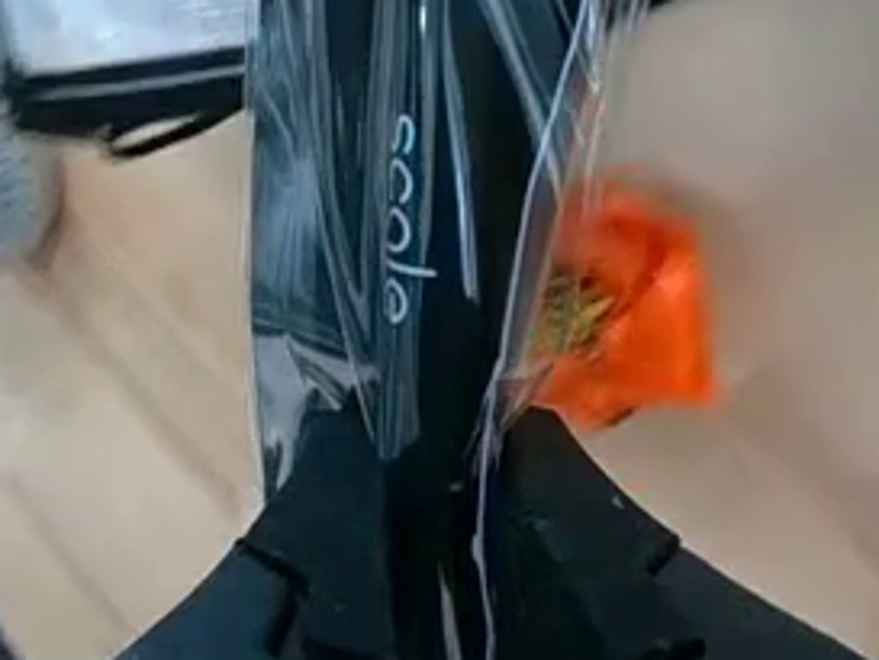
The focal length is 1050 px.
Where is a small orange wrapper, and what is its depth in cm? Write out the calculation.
Pixel: (623, 326)
Opposite edges: (608, 184), (630, 415)
Apparent size = sqrt((630 - 608)^2 + (415 - 184)^2) = 232 px
Actual size ≈ 4.6 cm
Distance from the camera = focal length * actual size / apparent size = 1050 * 4.6 / 232 = 20.8 cm
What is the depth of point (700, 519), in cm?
21.1
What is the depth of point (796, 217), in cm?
18.6
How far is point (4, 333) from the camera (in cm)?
37.8
